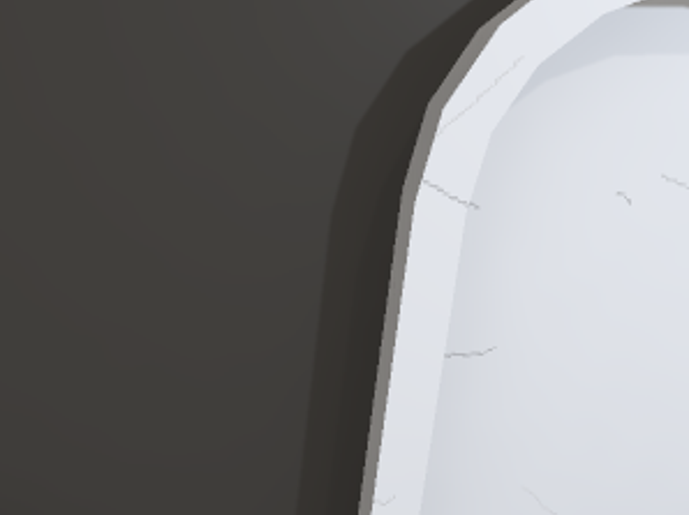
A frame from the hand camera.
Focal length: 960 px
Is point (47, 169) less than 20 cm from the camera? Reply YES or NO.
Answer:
YES
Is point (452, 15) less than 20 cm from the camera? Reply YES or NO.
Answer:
YES
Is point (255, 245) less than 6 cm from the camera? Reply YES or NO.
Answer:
NO
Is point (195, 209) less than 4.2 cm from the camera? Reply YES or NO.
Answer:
NO
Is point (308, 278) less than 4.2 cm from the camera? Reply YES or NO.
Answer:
NO
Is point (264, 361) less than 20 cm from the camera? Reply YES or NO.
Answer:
YES
